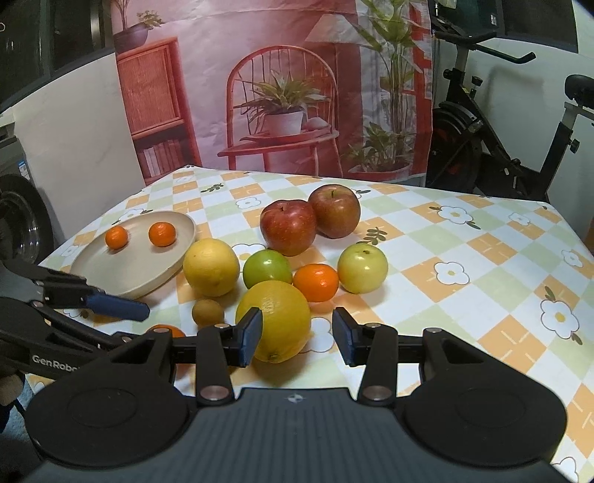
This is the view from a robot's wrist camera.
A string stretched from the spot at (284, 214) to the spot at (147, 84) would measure 755 millimetres.
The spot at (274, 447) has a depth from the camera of 41 millimetres.
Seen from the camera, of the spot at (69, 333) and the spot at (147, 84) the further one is the spot at (147, 84).
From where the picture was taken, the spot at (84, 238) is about 410 millimetres away.
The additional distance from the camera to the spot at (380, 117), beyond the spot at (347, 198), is 711 millimetres.
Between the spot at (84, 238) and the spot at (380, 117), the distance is 1090 millimetres.
